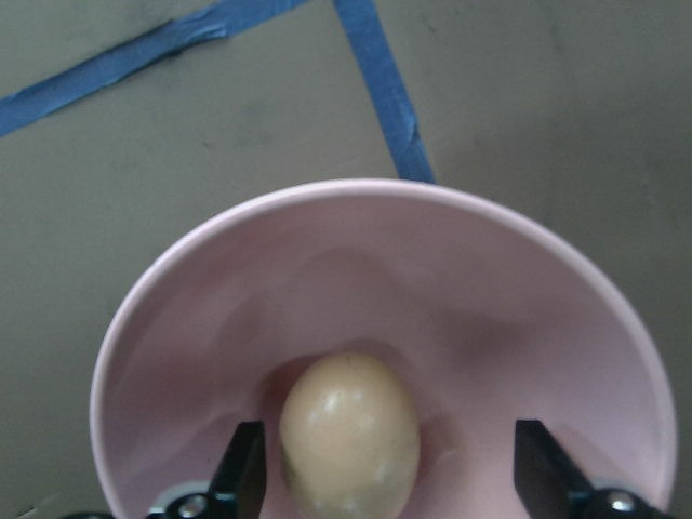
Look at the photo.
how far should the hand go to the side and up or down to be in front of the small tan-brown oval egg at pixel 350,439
Left 1.2 centimeters; up 1.3 centimeters.
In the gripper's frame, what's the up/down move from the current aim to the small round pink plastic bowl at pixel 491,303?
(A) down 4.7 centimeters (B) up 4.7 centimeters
B
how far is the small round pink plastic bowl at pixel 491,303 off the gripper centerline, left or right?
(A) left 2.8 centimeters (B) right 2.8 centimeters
B
